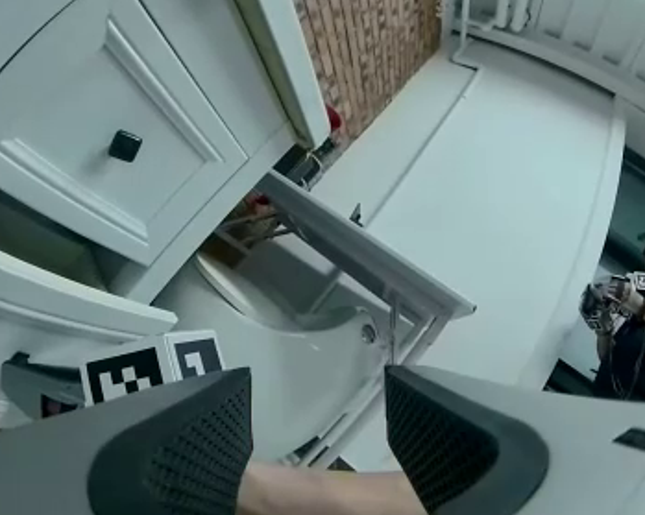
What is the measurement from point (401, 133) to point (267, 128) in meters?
1.216

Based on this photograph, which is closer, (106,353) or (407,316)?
(106,353)

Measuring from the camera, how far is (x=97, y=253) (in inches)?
14.21

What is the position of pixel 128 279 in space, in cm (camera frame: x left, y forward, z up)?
(28.6, 36.7, -3.7)

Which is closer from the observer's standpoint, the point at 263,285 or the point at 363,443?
the point at 363,443

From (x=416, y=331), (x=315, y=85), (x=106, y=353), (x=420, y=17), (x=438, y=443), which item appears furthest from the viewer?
(x=420, y=17)

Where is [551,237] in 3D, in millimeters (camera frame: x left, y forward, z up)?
(-1045, 1059, 73)

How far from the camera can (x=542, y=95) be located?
122.9 cm

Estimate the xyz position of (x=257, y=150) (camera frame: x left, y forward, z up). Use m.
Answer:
(0.100, 0.402, 0.164)

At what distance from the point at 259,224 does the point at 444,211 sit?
0.838 metres

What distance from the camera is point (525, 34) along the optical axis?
4.020 feet

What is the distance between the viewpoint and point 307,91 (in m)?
0.352

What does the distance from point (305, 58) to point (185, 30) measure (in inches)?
6.15

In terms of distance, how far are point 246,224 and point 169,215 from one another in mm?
773

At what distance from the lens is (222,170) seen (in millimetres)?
374

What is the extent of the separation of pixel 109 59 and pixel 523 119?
177.4cm

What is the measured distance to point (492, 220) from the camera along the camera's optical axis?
1.152 m

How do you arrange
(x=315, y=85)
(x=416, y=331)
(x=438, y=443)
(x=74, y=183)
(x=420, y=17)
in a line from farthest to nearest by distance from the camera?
(x=420, y=17) → (x=416, y=331) → (x=315, y=85) → (x=74, y=183) → (x=438, y=443)

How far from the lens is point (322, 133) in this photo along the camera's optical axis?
43.6cm

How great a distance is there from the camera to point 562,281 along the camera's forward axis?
3.289ft

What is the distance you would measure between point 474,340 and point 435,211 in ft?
1.962

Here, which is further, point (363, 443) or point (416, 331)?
point (363, 443)

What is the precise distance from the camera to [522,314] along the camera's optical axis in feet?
3.360
